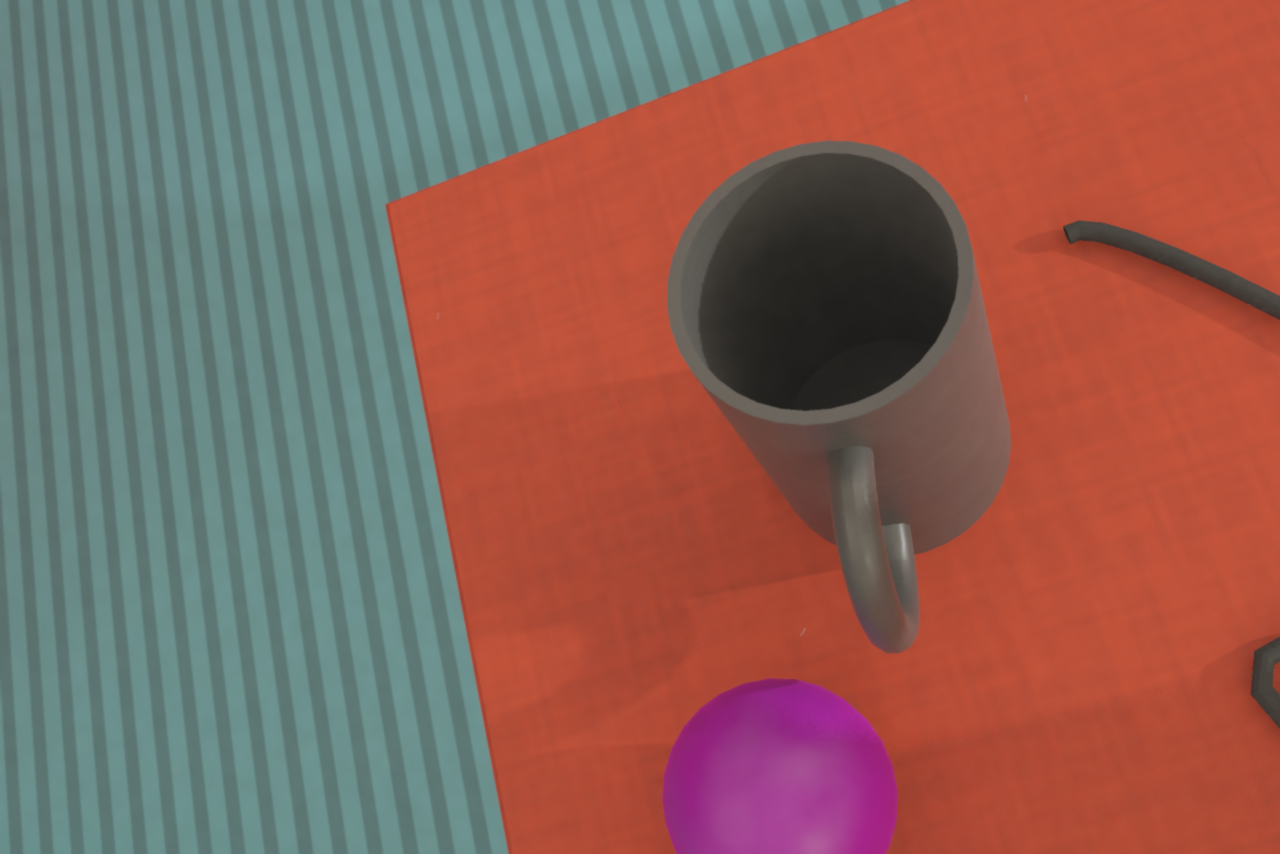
The ball located at 779,775 sits 13 inches from the camera.
The spot at pixel 367,157 sits 51 inches from the camera.
The mug located at 837,326 sits 16 inches from the camera.
The spot at pixel 790,258 sits 14 inches from the camera.
The spot at pixel 757,284 sits 14 inches from the camera.
